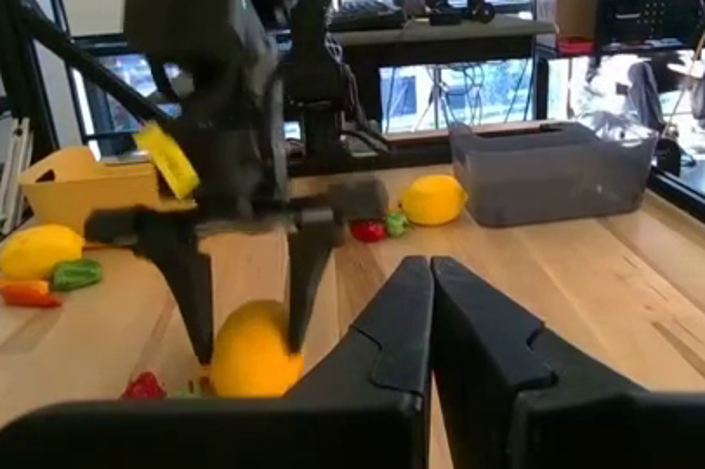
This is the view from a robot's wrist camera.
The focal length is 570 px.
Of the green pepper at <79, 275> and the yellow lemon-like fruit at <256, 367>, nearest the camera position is the yellow lemon-like fruit.
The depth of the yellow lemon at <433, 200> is 0.578 metres.
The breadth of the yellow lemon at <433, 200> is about 0.065 metres.
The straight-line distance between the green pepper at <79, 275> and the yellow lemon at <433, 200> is 0.335 metres.
